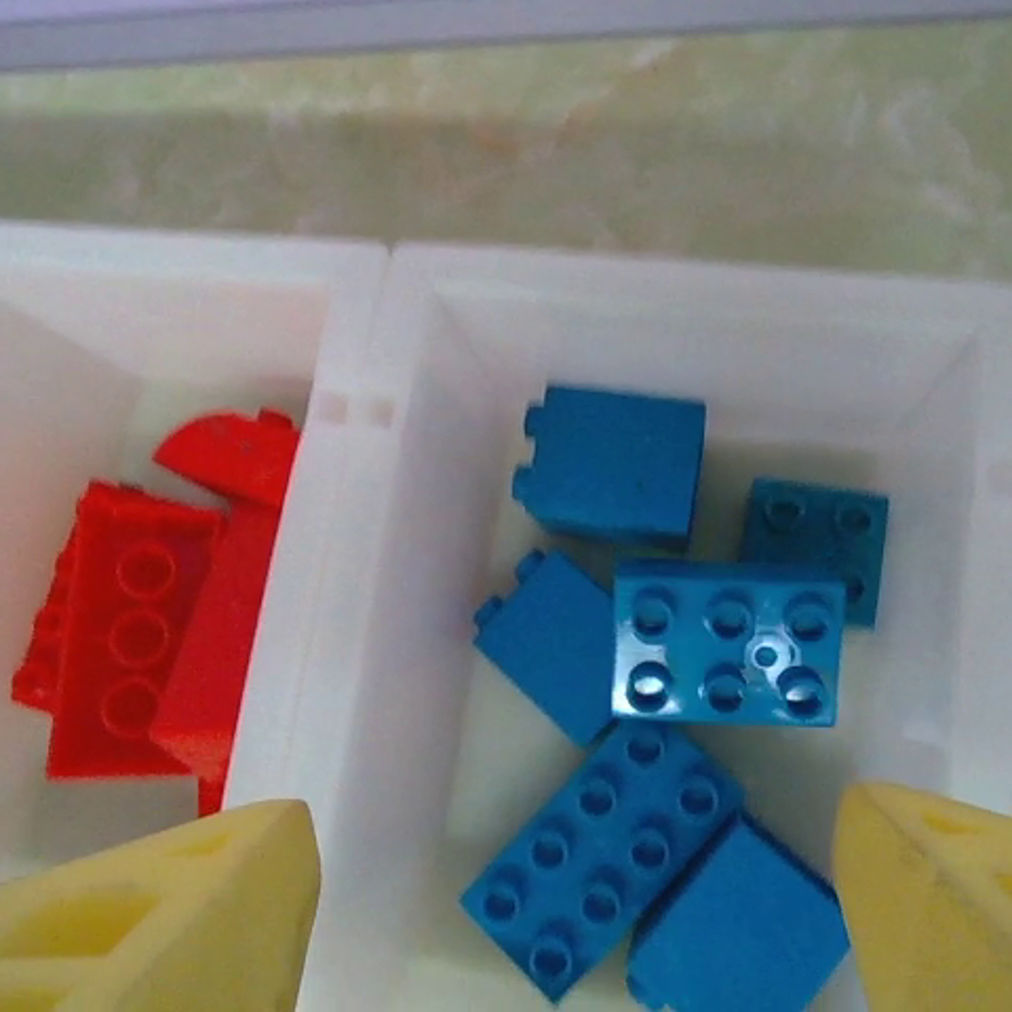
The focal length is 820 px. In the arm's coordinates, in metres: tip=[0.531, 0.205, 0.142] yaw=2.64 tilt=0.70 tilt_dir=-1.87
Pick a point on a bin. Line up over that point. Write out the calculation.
Bin: pixel (711, 296)
Spot straight below the gripper: (647, 772)
Offset right in the picture ≈ 0.021 m
Offset up in the picture ≈ 0.087 m
Picture right, in the arm's axes = (cos(yaw), sin(yaw)) = (cos(2.64), sin(2.64)) = (-0.877, 0.481)
Picture up, in the arm's axes = (-sin(yaw), cos(yaw)) = (-0.481, -0.877)
Move = offset right * picture right + offset up * picture up = 0.021 * (-0.877, 0.481) + 0.087 * (-0.481, -0.877) = (-0.060, -0.066) m
Target = tip + move = (0.531, 0.205) + (-0.060, -0.066) = (0.471, 0.139) m
Distance to move = sqrt((-0.060)^2 + (-0.066)^2) = 0.089 m
Lined up before the move (within 0.02 m)? 0.089 >= 0.02, so no
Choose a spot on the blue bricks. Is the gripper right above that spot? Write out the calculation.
Blue bricks: pixel (726, 644)
Spot straight below the gripper: (647, 772)
Offset right in the picture ≈ 0.020 m
Offset up in the picture ≈ 0.027 m
Picture right, in the arm's axes = (cos(yaw), sin(yaw)) = (cos(2.64), sin(2.64)) = (-0.877, 0.481)
Picture up, in the arm's axes = (-sin(yaw), cos(yaw)) = (-0.481, -0.877)
Move = offset right * picture right + offset up * picture up = 0.020 * (-0.877, 0.481) + 0.027 * (-0.481, -0.877) = (-0.031, -0.014) m
Target = tip + move = (0.531, 0.205) + (-0.031, -0.014) = (0.500, 0.191) m
Distance to move = sqrt((-0.031)^2 + (-0.014)^2) = 0.034 m
Lined up (within 0.02 m)? 0.034 >= 0.02, so no
